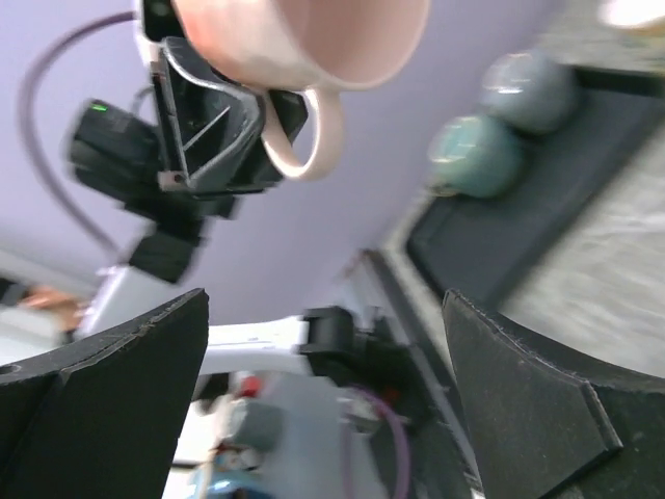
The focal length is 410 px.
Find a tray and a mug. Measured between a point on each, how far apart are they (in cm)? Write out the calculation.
Tray: pixel (474, 246), depth ≈ 56.3 cm
Mug: pixel (476, 155), depth ≈ 52.4 cm
Difference across the image ≈ 11.8 cm
Depth difference = 56.3 - 52.4 = 3.9 cm
Straight-line distance = √(difference across the image² + depth difference²) = √(11.8² + 3.9²) = 12.4 cm
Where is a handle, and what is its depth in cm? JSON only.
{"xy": [324, 101], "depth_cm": 16.4}
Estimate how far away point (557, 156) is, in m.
0.509
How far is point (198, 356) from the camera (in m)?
0.136
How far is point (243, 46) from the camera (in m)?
0.162
